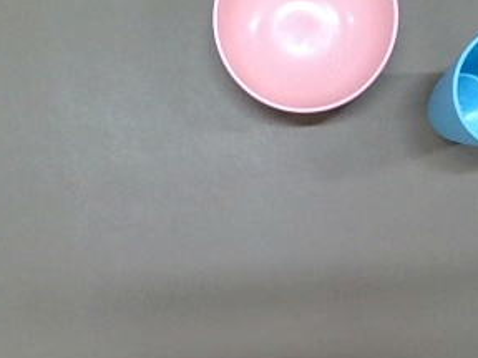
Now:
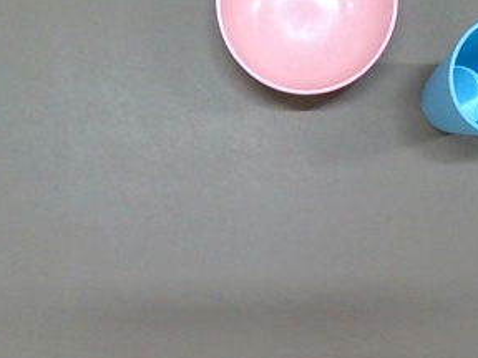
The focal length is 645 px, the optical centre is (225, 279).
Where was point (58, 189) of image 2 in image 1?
[64, 215]
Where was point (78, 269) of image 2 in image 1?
[87, 294]
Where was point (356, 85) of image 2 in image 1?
[359, 99]
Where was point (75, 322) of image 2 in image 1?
[86, 347]
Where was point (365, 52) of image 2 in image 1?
[367, 66]
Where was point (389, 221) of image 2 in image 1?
[398, 234]
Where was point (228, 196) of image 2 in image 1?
[234, 216]
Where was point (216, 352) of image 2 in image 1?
out of view
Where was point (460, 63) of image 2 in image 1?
[466, 72]
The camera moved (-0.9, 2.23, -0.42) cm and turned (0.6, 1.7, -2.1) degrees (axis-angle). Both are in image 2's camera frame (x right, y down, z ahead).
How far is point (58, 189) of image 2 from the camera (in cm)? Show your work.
In image 1: (64, 215)
Lens distortion: small
Corrected for the turn = (64, 215) rotated by (-0.6, -1.7, 2.1) degrees = (46, 215)
Shift in y = 215 − 189 = 26 px
Pixels from centre = 215 − 279 = -64 px
Depth = (focal length × move down − pixels from centre × move ahead) ÷ shift = (645 × 2.23 − (-64) × (-0.42)) ÷ 26 = (1438.35 − 26.88) ÷ 26 = 1411.47 ÷ 26 = 54.3 cm
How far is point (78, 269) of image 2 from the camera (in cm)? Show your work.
In image 1: (87, 294)
Lens distortion: small
Corrected for the turn = (87, 294) rotated by (-0.6, -1.7, 2.1) degrees = (66, 295)
Shift in y = 295 − 269 = 26 px
Pixels from centre = 295 − 279 = 16 px
Depth = (focal length × move down − pixels from centre × move ahead) ÷ shift = (645 × 2.23 − 16 × (-0.42)) ÷ 26 = (1438.35 − (-6.72)) ÷ 26 = 1445.07 ÷ 26 = 55.6 cm
